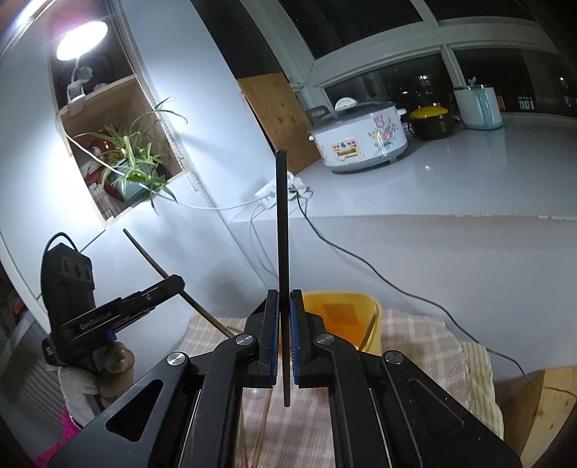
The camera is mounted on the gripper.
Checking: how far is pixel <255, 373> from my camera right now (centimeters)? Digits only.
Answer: 6.4
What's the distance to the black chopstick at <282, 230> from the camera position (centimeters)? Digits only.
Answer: 9.8
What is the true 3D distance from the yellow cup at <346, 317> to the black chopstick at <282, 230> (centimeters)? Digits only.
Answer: 26.0
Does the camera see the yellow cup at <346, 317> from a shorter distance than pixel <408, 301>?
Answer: Yes.
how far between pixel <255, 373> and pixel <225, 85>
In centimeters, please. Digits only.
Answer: 83.2
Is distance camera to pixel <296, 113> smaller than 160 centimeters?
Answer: Yes.
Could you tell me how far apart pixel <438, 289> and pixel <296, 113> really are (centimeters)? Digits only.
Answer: 84.3
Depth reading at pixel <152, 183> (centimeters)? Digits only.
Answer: 35.6
